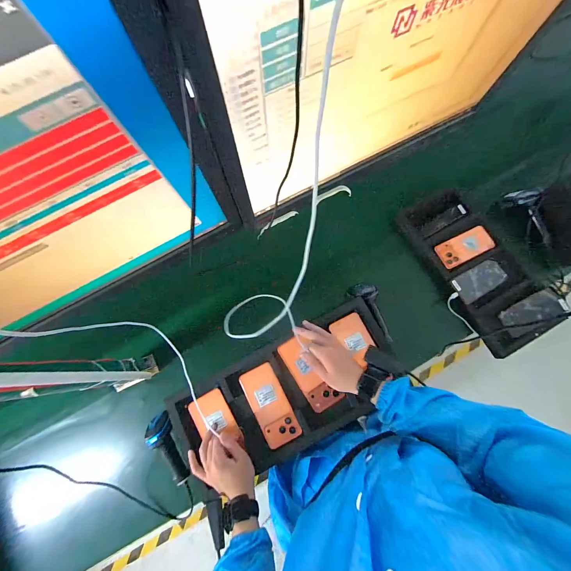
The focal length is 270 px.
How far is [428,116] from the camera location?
0.324 meters

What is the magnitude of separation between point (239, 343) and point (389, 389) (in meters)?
0.318

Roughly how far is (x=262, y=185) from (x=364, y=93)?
0.411ft

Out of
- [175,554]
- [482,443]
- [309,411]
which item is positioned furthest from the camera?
[175,554]

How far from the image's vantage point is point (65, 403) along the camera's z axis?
730mm

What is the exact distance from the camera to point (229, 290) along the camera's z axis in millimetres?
597

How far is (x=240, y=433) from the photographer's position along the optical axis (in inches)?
22.25

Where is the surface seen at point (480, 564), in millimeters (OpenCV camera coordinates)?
(147, 211, 203)

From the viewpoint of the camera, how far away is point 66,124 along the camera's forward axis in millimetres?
137

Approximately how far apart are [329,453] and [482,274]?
0.627 metres

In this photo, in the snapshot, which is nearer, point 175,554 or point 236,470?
point 236,470

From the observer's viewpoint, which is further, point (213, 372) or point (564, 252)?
point (564, 252)

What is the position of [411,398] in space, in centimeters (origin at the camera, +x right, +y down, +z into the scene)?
(20.3, 18.3, 43.4)

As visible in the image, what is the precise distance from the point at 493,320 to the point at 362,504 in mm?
639

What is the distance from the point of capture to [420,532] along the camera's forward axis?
0.241 meters

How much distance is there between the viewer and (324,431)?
21.86 inches

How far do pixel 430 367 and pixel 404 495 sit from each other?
4.068ft

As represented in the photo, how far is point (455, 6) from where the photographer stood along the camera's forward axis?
19.8 cm

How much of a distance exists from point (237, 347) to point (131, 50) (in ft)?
1.766

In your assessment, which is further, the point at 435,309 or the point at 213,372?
the point at 435,309

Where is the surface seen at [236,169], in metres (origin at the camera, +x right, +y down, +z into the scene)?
(-0.045, -0.106, 0.245)

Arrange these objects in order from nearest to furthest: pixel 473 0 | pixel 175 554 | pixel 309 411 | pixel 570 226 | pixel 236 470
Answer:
pixel 473 0, pixel 236 470, pixel 309 411, pixel 570 226, pixel 175 554

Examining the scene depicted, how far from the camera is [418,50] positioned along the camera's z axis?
0.221m
